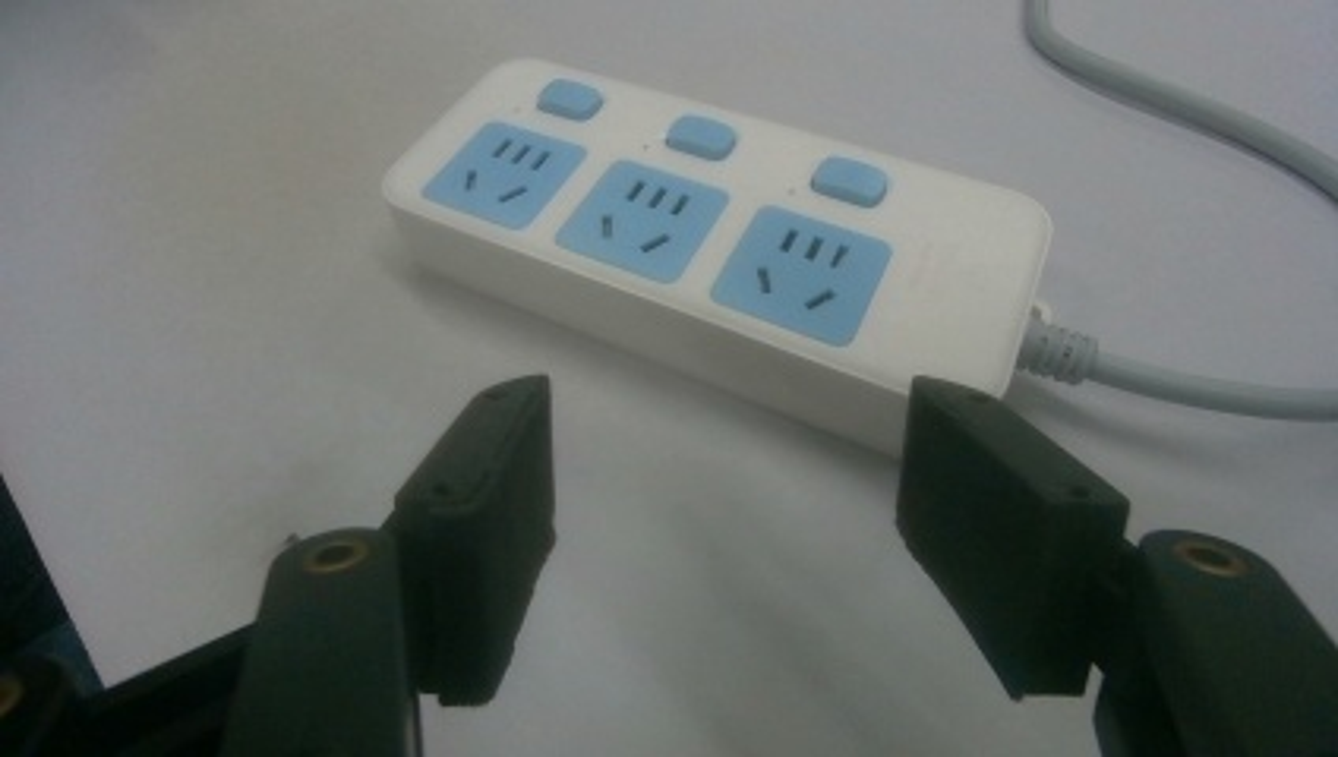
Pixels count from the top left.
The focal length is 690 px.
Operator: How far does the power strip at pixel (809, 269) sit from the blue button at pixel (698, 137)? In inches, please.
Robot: 2.1in
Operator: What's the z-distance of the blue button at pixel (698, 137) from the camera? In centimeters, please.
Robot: 18.5cm
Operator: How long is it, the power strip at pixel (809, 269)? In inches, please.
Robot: 6.5in
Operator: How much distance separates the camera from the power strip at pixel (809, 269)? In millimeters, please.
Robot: 161mm
